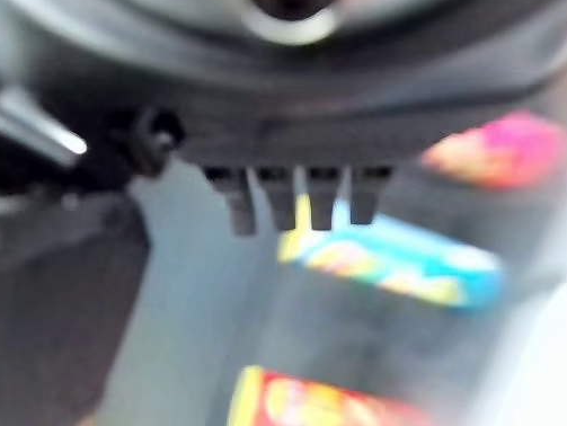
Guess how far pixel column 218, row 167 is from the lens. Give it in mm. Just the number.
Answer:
100
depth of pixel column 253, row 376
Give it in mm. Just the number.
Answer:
293
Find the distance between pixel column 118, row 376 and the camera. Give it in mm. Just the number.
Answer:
456
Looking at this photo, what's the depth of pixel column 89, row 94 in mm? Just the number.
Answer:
58
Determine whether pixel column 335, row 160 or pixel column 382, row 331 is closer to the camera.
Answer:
pixel column 335, row 160
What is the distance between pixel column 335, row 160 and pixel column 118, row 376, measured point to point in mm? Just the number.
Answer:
499
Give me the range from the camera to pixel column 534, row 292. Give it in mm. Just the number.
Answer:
256
